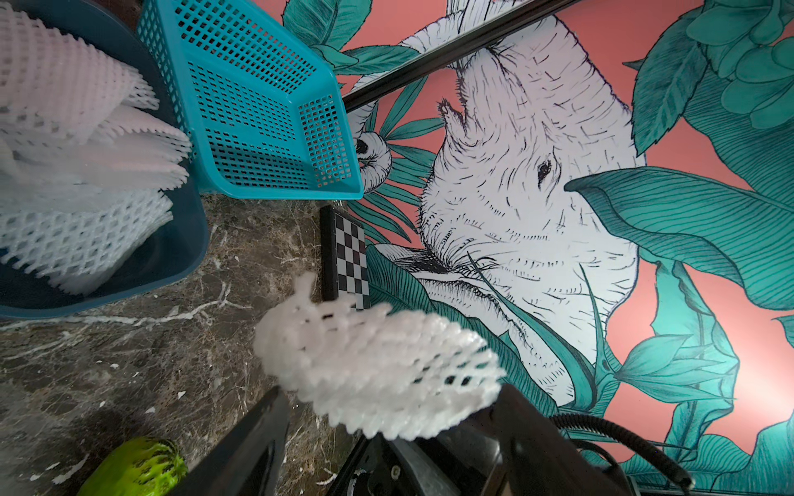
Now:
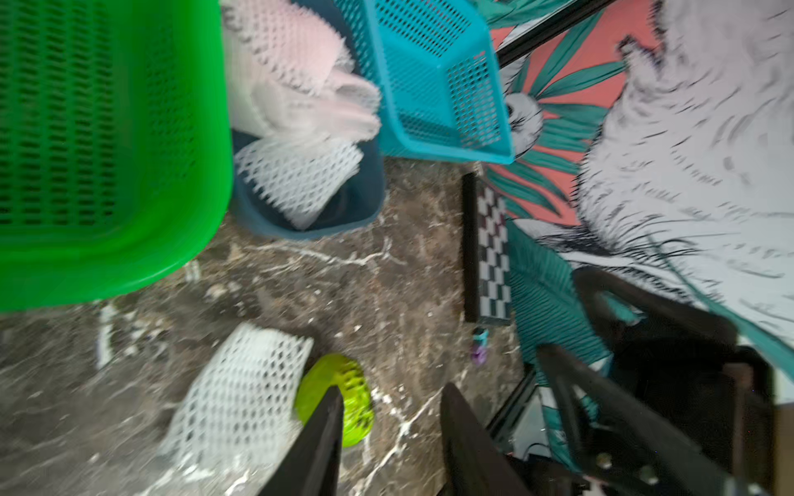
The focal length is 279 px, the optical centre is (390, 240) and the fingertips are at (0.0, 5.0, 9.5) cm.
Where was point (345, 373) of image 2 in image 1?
[145, 462]
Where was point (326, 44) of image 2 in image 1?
[102, 83]
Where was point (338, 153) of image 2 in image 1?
[134, 203]
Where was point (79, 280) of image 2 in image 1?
out of view
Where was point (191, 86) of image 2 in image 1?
out of view
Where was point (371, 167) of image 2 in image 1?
[190, 212]
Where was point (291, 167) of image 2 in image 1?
[58, 221]
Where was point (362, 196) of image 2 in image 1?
[181, 243]
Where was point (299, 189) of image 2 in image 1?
[73, 246]
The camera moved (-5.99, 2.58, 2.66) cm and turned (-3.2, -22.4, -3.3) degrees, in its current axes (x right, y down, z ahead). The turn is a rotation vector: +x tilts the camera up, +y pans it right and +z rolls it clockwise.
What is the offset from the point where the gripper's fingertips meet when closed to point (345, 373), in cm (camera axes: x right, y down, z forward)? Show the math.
Same point in image 1: (145, 462)
Lens distortion: small
Without the rotation = (145, 462) rotated by (3.2, 22.4, 3.3) degrees = (291, 387)
Shift in x = 291 − 345 = -54 px
Pixels from centre = 291 − 390 = -99 px
Depth = (focal length × move right − pixels from centre × move ahead) ÷ shift = (279 × (-5.99) − (-99) × 2.66) ÷ (-54) = (-1671.21 − (-263.34)) ÷ (-54) = -1407.87 ÷ (-54) = 26.1 cm
Right of the camera ≈ -4.1 cm
Down from the camera ≈ 11.6 cm
From the fingertips = (right, down, depth) − fingertips = (-4.1, 11.6, 26.1) − (0.0, 5.0, 9.5) = (-4.1, 6.6, 16.6) cm
Between the fingers? no
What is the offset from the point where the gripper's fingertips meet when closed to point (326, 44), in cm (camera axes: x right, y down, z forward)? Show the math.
Same point in image 1: (102, 83)
Lens distortion: small
Without the rotation = (102, 83) rotated by (3.2, 22.4, 3.3) degrees = (271, 93)
Shift in x = 271 − 326 = -55 px
Pixels from centre = 271 − 390 = -119 px
Depth = (focal length × move right − pixels from centre × move ahead) ÷ shift = (279 × (-5.99) − (-119) × 2.66) ÷ (-55) = (-1671.21 − (-316.54)) ÷ (-55) = -1354.67 ÷ (-55) = 24.6 cm
Right of the camera ≈ -5.6 cm
Down from the camera ≈ -16.3 cm
From the fingertips = (right, down, depth) − fingertips = (-5.6, -16.3, 24.6) − (0.0, 5.0, 9.5) = (-5.6, -21.3, 15.1) cm
Between the fingers? no
